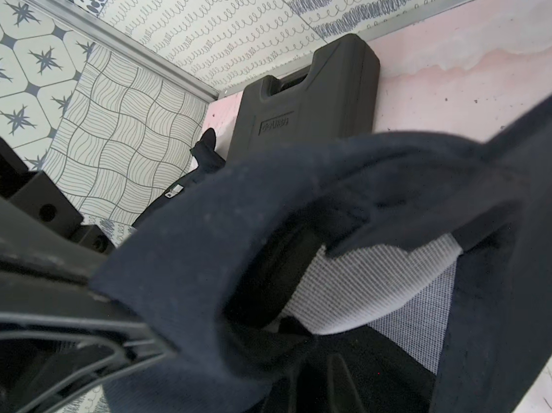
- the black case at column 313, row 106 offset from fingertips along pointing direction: 33.0 cm
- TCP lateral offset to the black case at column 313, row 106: 0.4 cm right
